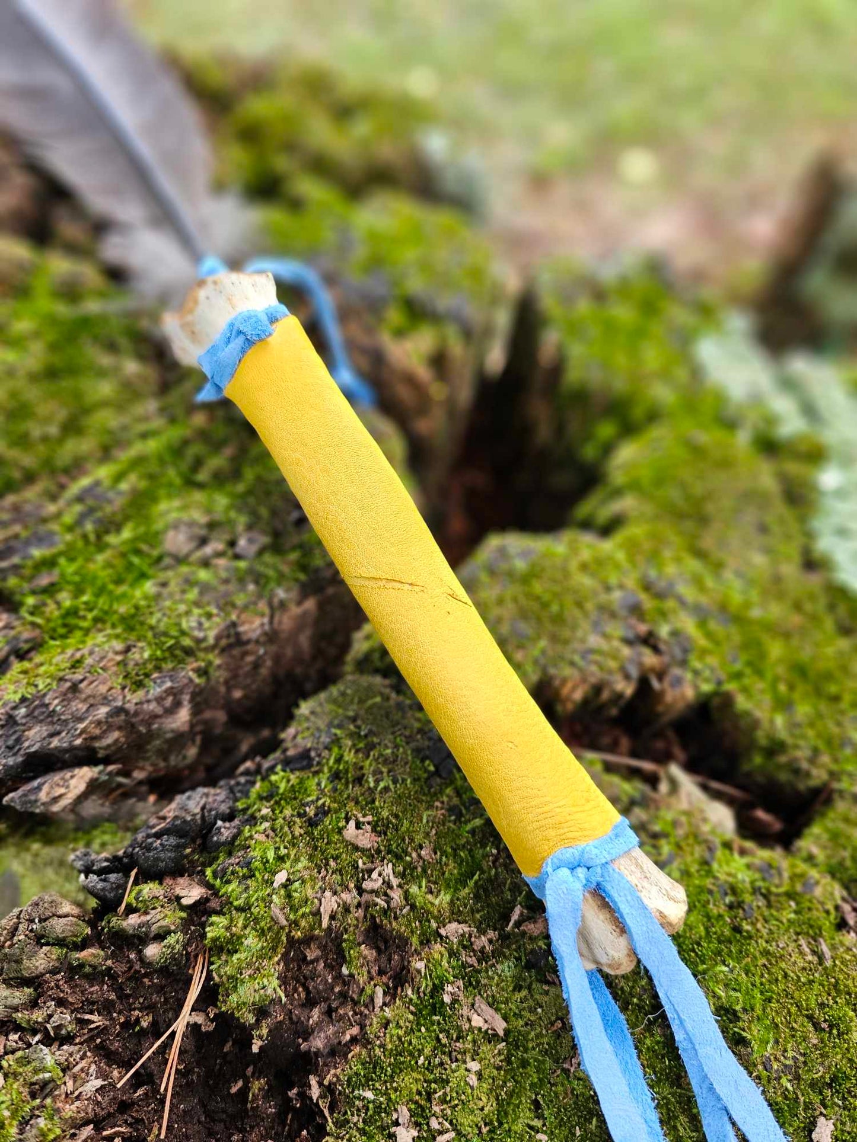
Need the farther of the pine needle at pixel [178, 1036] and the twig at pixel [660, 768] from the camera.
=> the twig
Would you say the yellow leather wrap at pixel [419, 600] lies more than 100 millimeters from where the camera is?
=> yep
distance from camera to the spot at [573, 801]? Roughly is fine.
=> 186 millimeters
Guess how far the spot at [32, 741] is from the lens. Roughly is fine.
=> 196 millimeters
